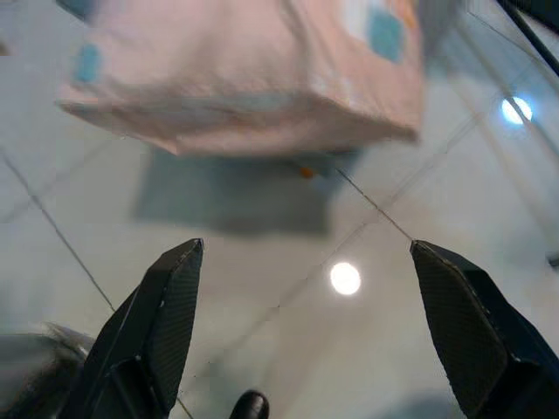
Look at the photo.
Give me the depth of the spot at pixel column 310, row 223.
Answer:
Roughly 852 mm
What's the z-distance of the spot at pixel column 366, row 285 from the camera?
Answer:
Roughly 784 mm
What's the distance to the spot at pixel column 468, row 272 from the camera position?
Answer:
Roughly 86 mm
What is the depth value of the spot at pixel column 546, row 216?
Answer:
Roughly 838 mm
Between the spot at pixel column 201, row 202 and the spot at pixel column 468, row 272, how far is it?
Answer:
Roughly 840 mm
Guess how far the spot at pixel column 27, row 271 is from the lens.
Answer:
Roughly 837 mm
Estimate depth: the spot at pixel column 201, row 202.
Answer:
Roughly 890 mm
